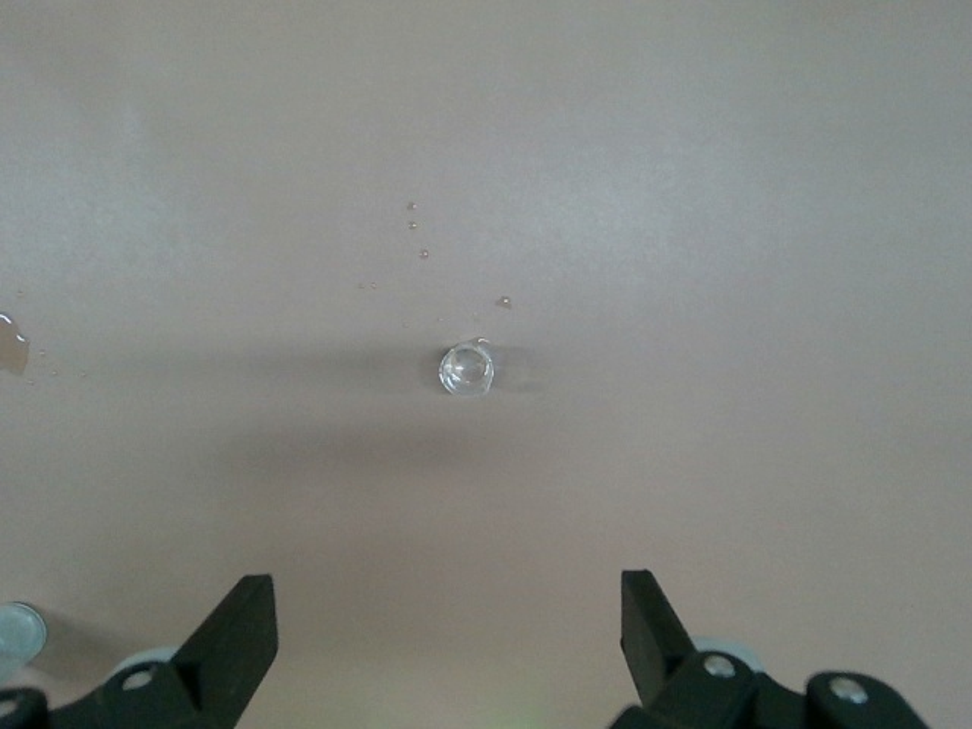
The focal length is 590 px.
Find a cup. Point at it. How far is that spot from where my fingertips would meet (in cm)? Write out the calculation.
Where the fingertips would meet: pixel (451, 581), depth ~ 16.4 cm
Cup: pixel (467, 369), depth ~ 61.9 cm
Ahead = object depth - fingertip depth = 61.9 - 16.4 = 45.5 cm
Right of the fingertips ~ -1.3 cm
Down from the fingertips ~ -5.7 cm
Straight-line distance = sqrt(ahead**2 + right**2 + down**2) = sqrt(45.5**2 + (-1.3)**2 + (-5.7)**2) = 45.9 cm
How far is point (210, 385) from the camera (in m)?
0.63
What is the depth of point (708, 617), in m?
0.66
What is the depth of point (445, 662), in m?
0.68
